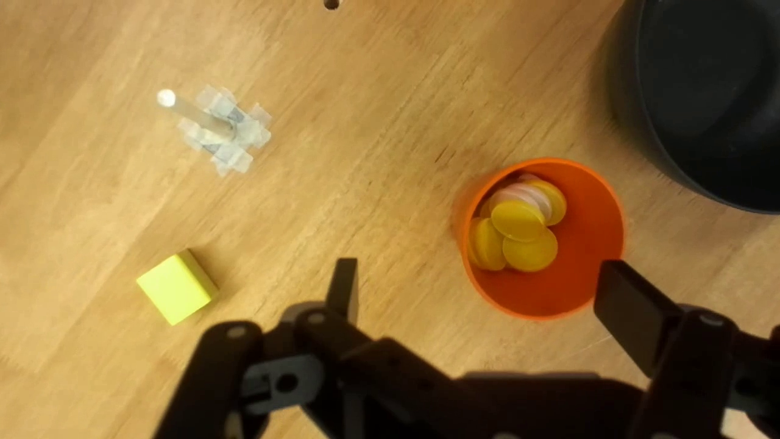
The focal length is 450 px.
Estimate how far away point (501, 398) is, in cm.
8.6
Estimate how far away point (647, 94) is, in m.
0.28
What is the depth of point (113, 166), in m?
0.27
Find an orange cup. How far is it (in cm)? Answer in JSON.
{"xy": [587, 237], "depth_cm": 23.0}
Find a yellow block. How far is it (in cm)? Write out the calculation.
Location: (177, 288)
Edges: (160, 262), (196, 312)
Span in pixels = sqrt((196 - 160)^2 + (312 - 262)^2) = 62 px
Actual span ≈ 3.5 cm
Depth = focal length * actual span / span in pixels = 450 * 3.5 / 62 = 25.4 cm
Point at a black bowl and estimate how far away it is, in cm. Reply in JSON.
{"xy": [710, 122], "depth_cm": 28.1}
